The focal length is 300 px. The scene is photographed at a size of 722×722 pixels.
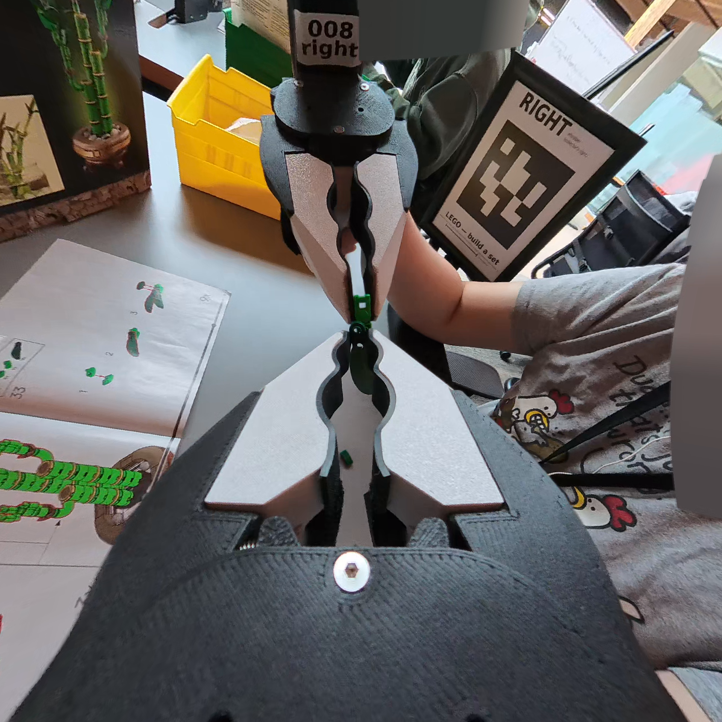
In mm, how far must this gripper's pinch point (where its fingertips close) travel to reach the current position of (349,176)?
115

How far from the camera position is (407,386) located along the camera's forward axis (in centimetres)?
9.7

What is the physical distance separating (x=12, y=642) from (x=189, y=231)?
1.358 feet

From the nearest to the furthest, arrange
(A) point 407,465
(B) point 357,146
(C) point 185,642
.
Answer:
(C) point 185,642 < (A) point 407,465 < (B) point 357,146

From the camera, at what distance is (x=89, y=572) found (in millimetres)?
211

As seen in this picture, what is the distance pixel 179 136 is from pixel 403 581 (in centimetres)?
53.3

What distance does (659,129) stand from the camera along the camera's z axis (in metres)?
4.110

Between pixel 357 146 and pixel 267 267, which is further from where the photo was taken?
pixel 267 267

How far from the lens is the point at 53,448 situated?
231mm

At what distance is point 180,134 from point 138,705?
1.732 feet

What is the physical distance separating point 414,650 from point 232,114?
2.354 ft

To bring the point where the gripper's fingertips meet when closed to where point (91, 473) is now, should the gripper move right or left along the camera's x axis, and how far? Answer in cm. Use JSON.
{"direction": "left", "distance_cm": 20.8}

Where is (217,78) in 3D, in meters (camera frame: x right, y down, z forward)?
(-0.233, -0.460, 0.493)

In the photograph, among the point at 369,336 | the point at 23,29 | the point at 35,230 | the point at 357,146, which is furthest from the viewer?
the point at 35,230

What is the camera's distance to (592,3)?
7.928 ft

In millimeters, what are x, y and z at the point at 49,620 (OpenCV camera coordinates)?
(-198, 165, 193)

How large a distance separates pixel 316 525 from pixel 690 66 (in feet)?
24.265

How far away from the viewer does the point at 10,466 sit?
21.6cm

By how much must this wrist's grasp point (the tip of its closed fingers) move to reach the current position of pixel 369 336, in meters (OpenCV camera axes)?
(0.004, 0.004, -0.026)

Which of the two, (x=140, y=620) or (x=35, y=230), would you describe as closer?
(x=140, y=620)

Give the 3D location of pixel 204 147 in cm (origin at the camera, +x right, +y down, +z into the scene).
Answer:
(-21.0, -28.5, 40.5)

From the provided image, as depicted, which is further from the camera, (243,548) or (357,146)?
(357,146)

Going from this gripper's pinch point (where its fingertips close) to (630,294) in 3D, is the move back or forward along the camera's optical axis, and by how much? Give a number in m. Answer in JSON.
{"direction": "forward", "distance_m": 0.173}

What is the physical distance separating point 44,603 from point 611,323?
53.6 centimetres

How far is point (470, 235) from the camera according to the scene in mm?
637

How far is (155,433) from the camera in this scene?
0.269 metres

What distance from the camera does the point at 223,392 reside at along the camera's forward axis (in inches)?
12.54
